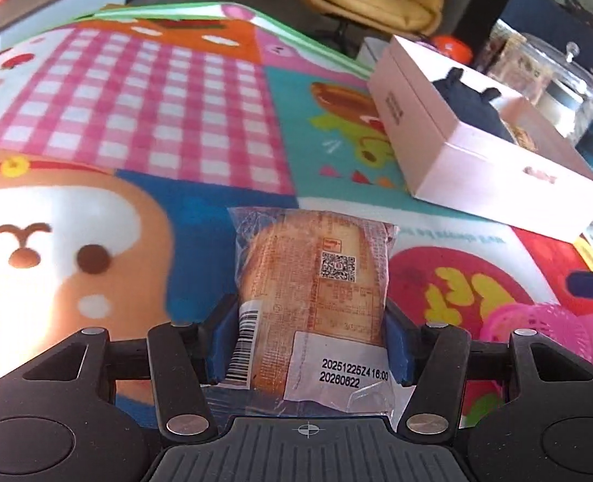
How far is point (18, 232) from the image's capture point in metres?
0.15

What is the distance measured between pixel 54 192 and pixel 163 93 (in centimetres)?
13.0

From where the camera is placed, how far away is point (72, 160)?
194mm

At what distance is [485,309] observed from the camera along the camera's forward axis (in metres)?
0.23

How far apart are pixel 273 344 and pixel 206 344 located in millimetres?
24

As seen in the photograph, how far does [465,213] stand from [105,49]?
0.32 m

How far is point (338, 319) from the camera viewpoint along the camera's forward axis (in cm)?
12.3

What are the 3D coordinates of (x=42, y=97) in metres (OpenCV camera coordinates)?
(-0.168, -0.090, 0.217)

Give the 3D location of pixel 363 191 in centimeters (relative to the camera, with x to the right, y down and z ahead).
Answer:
(4.5, -3.3, 27.2)

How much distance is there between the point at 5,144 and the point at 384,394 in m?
0.22

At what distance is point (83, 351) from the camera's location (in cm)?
8.5

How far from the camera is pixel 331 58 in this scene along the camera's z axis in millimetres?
451

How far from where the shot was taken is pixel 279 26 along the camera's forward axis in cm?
47.4

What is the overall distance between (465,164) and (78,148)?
249mm

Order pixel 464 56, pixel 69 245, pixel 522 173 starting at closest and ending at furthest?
pixel 69 245, pixel 522 173, pixel 464 56

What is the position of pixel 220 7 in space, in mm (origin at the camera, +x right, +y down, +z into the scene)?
(-99, -296, 451)

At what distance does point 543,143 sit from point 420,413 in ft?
1.42

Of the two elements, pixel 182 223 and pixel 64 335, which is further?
pixel 182 223

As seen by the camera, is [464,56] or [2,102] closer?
[2,102]

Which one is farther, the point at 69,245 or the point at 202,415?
the point at 69,245

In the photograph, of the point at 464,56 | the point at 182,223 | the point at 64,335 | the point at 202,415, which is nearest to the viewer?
the point at 202,415

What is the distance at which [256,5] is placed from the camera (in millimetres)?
2384

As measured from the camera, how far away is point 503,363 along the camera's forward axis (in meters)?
0.08
